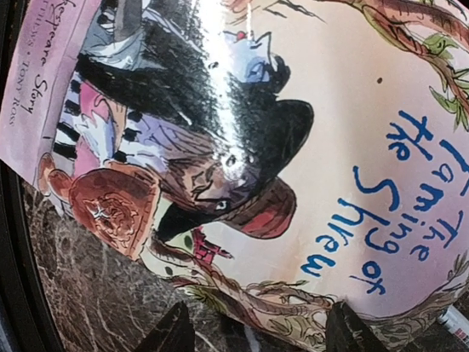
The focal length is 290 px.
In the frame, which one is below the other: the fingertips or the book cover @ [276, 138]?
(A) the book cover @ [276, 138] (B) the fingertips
B
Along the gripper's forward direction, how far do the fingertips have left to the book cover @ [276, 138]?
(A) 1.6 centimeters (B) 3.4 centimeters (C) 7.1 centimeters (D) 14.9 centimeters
A
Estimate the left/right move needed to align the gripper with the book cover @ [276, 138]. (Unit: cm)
Right by 0.4 centimeters.
